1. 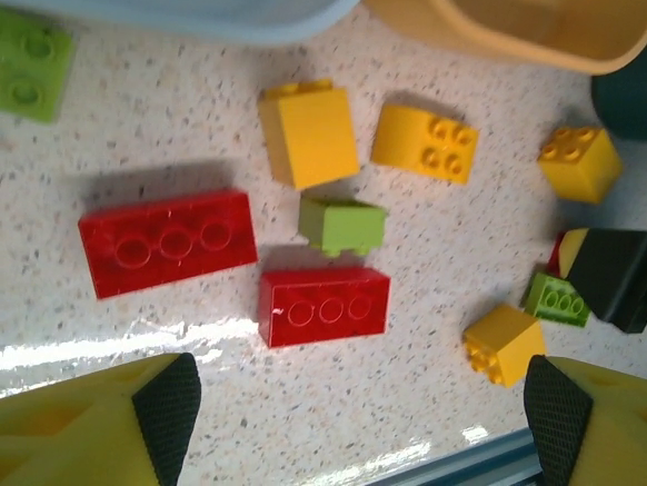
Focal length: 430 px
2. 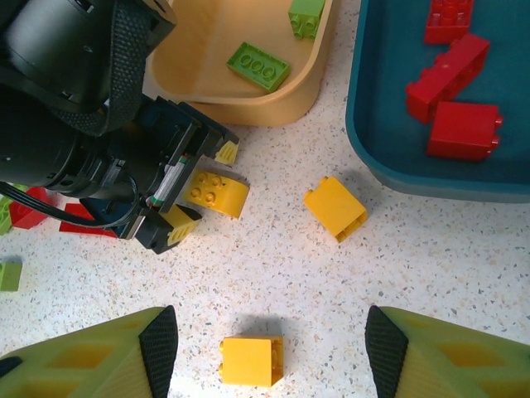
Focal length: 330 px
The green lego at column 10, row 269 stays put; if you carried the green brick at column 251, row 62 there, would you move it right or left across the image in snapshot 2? left
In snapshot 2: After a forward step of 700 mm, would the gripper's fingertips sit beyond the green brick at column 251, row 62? yes
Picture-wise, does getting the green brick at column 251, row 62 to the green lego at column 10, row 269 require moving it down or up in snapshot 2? down
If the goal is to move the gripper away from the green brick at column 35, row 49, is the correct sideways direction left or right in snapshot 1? right
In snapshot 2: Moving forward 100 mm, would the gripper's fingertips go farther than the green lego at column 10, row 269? no
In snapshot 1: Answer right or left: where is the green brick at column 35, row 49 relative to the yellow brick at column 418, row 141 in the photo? left
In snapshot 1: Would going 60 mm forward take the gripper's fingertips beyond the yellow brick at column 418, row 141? no
